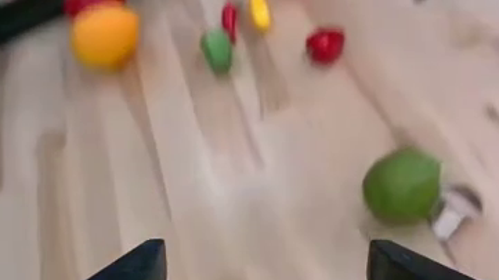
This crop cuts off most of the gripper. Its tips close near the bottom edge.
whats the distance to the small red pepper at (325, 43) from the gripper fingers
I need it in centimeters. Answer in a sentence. The distance from the fingertips to the small red pepper at (325, 43) is 32.3 centimeters.
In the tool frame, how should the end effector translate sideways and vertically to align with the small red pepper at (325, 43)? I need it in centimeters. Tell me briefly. You'd move 6.6 centimeters to the right and 3.8 centimeters up.
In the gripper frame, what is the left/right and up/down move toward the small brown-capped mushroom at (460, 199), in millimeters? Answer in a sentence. Move the gripper 132 millimeters to the right and 50 millimeters down.
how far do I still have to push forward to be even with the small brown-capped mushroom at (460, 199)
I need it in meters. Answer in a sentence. To be level with the small brown-capped mushroom at (460, 199), the gripper must still advance 0.168 meters.
